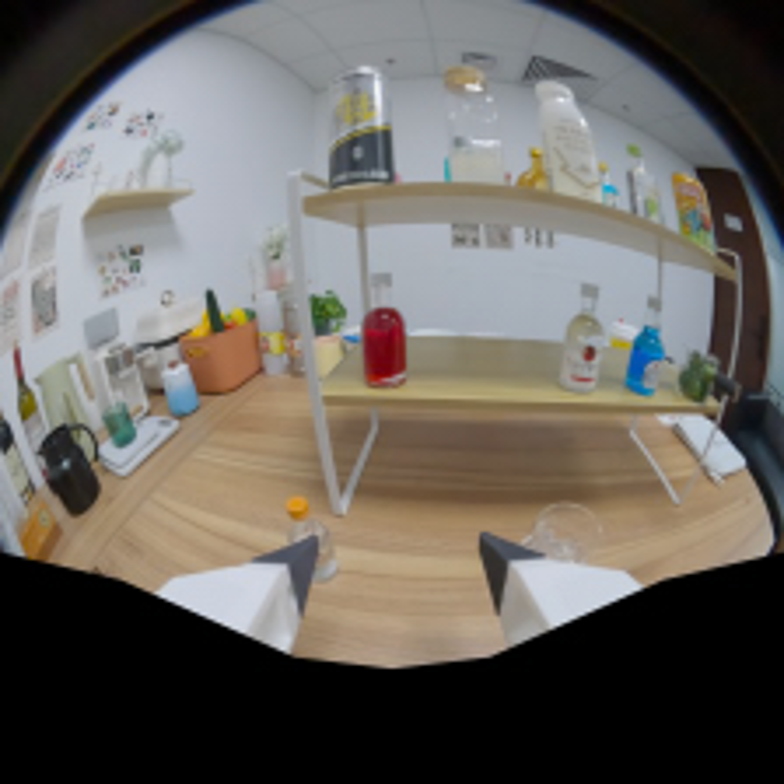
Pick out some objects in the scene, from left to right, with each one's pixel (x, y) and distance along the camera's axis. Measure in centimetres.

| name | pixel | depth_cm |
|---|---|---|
| orange storage basket | [218, 362] | 63.1 |
| clear bottle with orange cap | [302, 526] | 23.8 |
| red liquid bottle | [383, 341] | 25.4 |
| two-tier wooden shelf rack | [467, 372] | 29.6 |
| clear glass bowl | [568, 530] | 22.8 |
| clear liquor bottle | [582, 344] | 22.5 |

